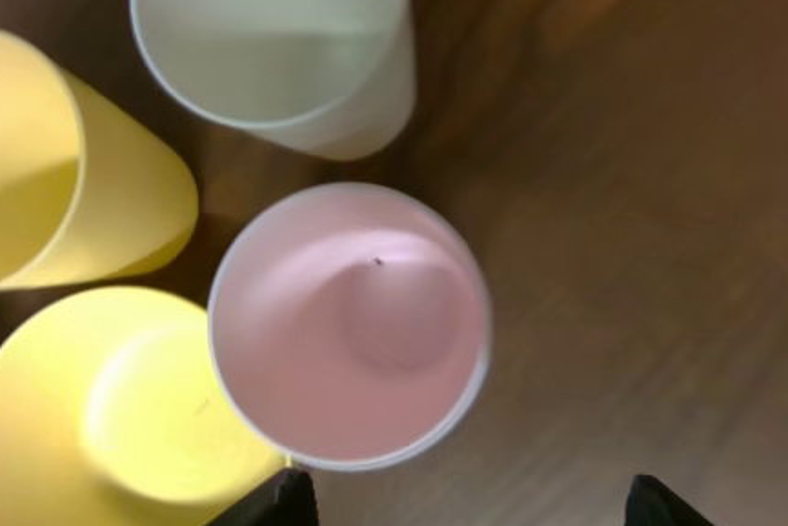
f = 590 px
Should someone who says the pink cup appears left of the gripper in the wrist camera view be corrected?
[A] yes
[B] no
B
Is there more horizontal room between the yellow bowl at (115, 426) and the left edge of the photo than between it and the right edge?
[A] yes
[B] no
B
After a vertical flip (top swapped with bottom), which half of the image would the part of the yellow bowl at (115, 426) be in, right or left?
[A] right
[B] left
B
